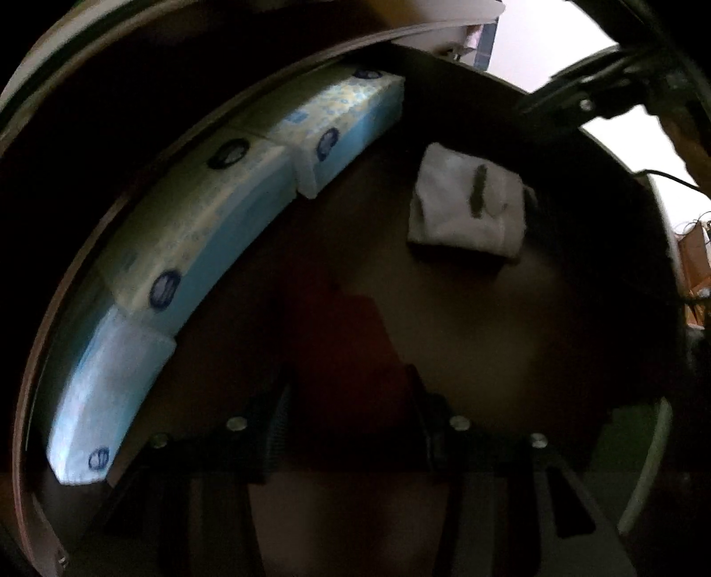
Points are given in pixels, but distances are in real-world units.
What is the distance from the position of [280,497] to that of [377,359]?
0.311 feet

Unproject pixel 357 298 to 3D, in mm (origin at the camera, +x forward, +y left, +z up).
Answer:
(143, -5, 3)

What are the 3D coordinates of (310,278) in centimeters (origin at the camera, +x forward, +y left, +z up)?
(14.7, 2.0, 1.4)

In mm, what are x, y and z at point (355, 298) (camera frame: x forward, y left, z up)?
(143, -4, 3)

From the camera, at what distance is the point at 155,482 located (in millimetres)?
52

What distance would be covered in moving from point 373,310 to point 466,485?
0.097 meters

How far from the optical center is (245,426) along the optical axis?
8.5 cm

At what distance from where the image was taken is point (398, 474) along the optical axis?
0.121 meters

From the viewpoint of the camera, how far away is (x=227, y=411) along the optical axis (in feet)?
0.424

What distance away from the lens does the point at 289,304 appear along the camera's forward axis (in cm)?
14.2

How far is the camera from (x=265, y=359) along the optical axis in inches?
5.30

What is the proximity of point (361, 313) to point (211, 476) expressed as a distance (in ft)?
0.337

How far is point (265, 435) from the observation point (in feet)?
0.265

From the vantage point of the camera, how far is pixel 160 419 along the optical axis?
0.126 m

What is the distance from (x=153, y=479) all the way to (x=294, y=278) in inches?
4.69

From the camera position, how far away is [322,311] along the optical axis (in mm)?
140
